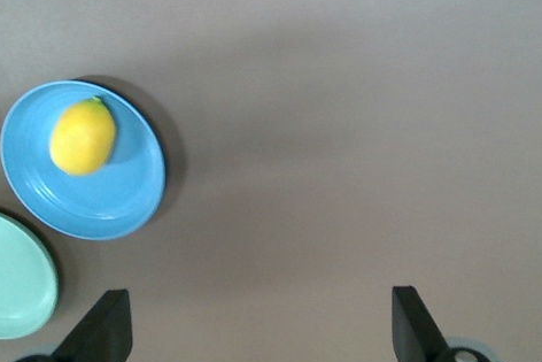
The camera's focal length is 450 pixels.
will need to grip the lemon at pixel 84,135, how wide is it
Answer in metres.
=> Approx. 0.081 metres.
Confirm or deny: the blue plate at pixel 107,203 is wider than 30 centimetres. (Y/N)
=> N.
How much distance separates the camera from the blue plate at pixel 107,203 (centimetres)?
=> Approx. 55.1 centimetres.
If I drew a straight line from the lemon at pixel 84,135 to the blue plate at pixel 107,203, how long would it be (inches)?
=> Approx. 4.6 inches.
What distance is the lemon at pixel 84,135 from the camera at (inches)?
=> Approx. 18.6 inches.
